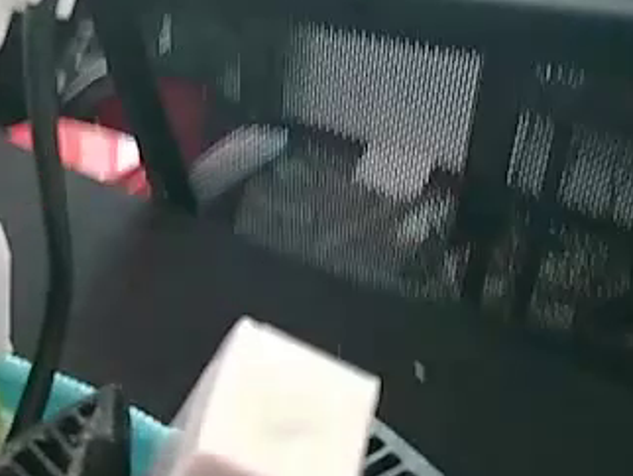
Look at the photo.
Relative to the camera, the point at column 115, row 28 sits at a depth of 50.9 cm.
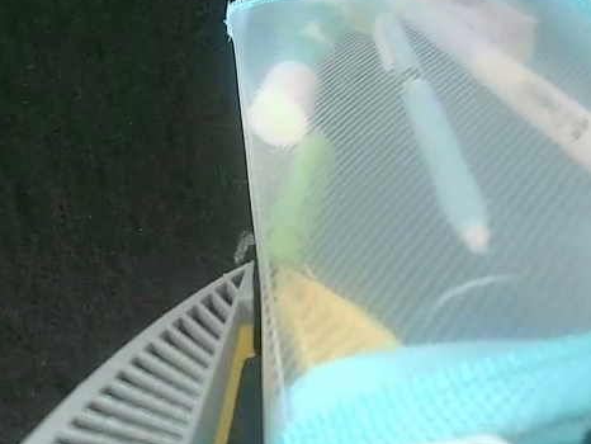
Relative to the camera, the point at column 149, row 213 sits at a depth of 26.1 cm.
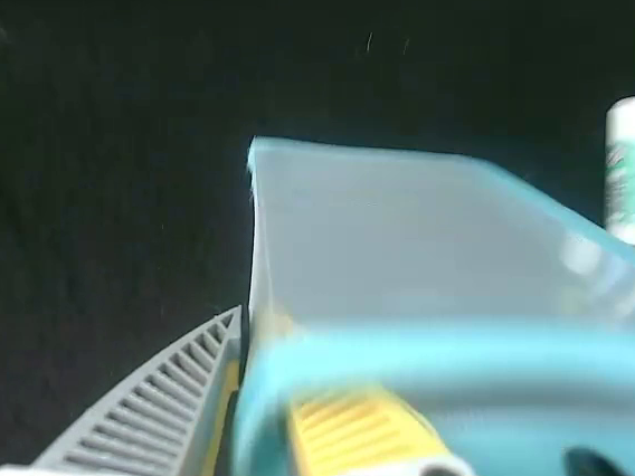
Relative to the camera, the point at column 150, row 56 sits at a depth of 26.4 cm.
